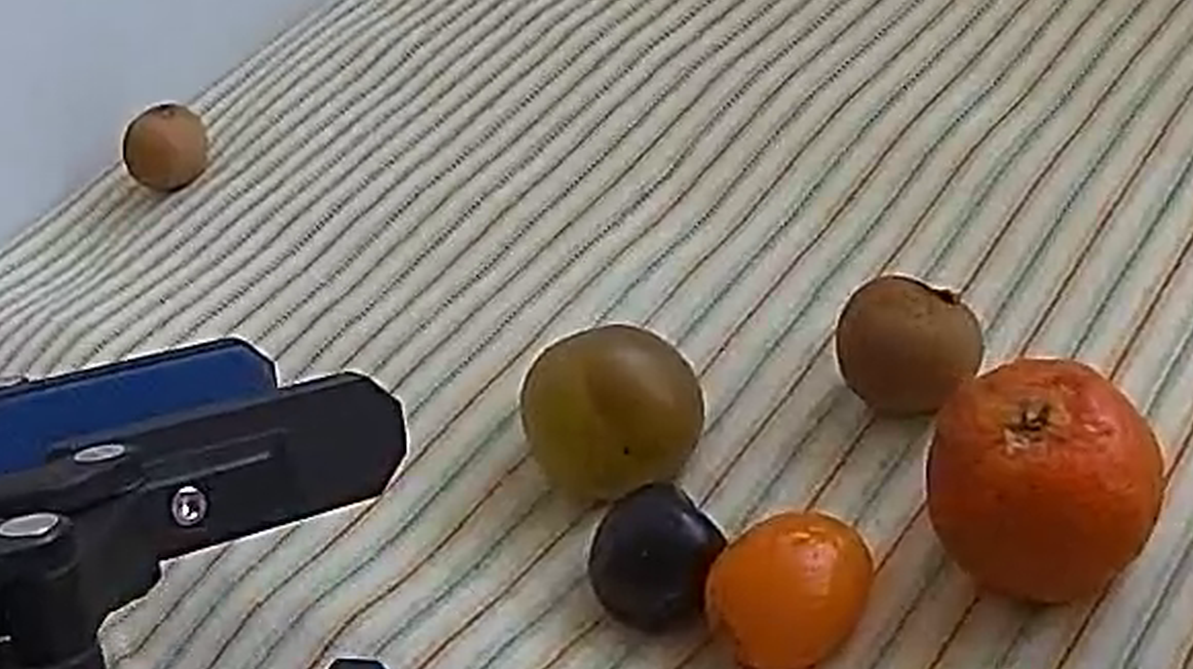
1. Would it be wrong to deny that the dark plum is to the left of the lone brown fruit at column 167, row 144, from the camera's perspective?
No.
2. Which direction should the green pear-like fruit at column 608, row 411 be pushed, toward the camera or away from the camera, so it ends up the same distance from the lens as the lone brown fruit at column 167, row 144?
Away from the camera.
3. Which way should the wrist camera pan, right or left, to push the small mandarin at column 789, row 592 out of the image soonest?
Left.
4. If the two were slid sideways, each keeping its distance from the camera, until they overlapped in the picture, which of the dark plum or the lone brown fruit at column 167, row 144 would be on top?
The dark plum.
5. To grab the lone brown fruit at column 167, row 144, should the gripper move toward the right or left side of the image?
Left.
6. Tap the green pear-like fruit at column 608, row 411 on its left side, camera view. Does the green pear-like fruit at column 608, row 411 end up closer or farther, relative to the small mandarin at column 789, row 592?
Closer.
